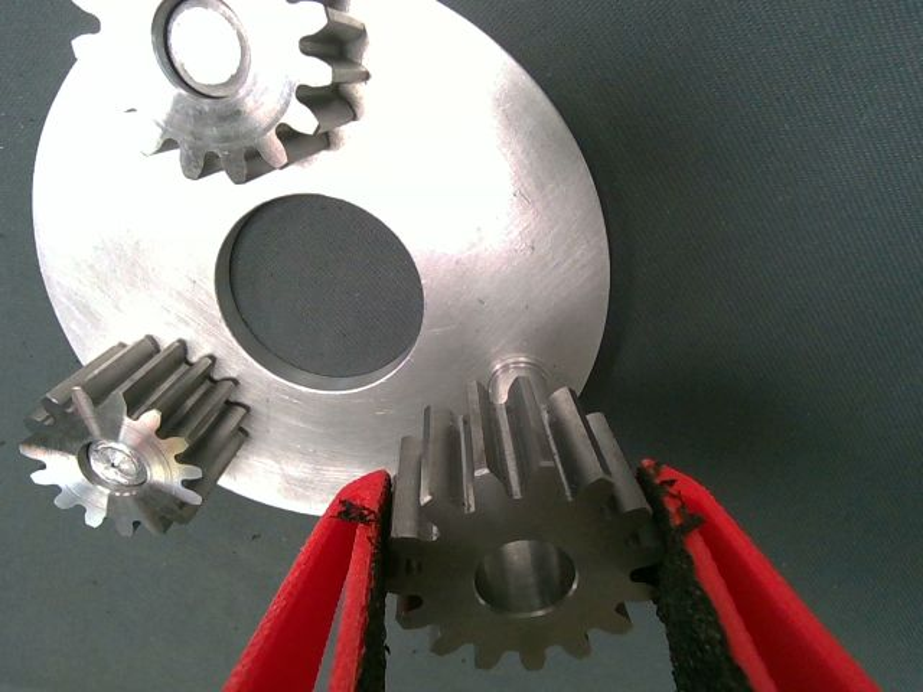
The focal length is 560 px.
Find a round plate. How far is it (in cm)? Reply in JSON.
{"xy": [459, 154], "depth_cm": 11.6}
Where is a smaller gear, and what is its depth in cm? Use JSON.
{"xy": [524, 534], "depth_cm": 7.9}
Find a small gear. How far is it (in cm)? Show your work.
Position in the image: (136, 436)
Edges: (65, 382), (210, 488)
Apparent size = sqrt((210 - 65)^2 + (488 - 382)^2) = 180 px
True size ≈ 4.0 cm
Depth = focal length * true size / apparent size = 560 * 4.0 / 180 = 12.4 cm
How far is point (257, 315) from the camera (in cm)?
14.0
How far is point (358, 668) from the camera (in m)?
0.06
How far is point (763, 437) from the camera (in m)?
0.15
